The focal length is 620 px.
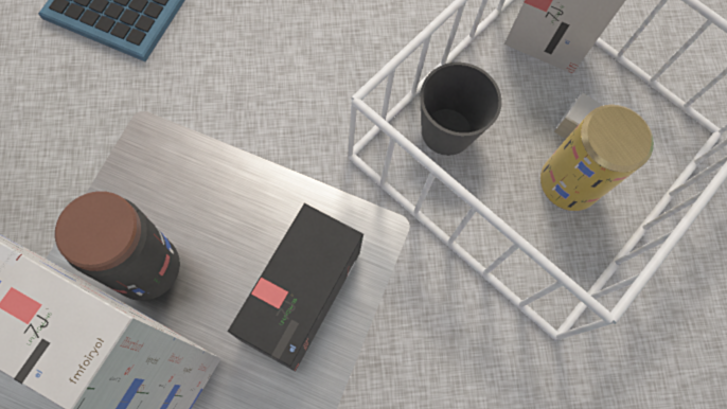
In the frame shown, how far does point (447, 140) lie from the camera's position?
23.95 inches

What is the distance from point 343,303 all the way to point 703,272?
37.4 centimetres

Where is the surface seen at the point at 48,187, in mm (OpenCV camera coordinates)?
(-321, -18, 629)

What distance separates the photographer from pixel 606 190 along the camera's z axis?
586mm

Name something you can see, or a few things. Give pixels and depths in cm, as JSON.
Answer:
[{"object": "can", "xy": [597, 157], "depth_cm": 53.8}, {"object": "jar", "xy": [117, 246], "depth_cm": 47.0}]

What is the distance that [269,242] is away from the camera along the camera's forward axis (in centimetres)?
62.3

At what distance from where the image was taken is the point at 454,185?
20.13 inches

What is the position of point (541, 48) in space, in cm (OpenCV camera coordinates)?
(19.9, -17.5, 68.7)

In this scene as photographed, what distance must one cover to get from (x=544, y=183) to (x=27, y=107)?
553 mm

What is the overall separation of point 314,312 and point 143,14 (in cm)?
39.6

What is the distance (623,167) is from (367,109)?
0.755ft

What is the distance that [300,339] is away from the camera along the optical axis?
520 mm

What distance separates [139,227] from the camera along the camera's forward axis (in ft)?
1.59

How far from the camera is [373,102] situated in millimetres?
678

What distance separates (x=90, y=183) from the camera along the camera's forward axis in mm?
632
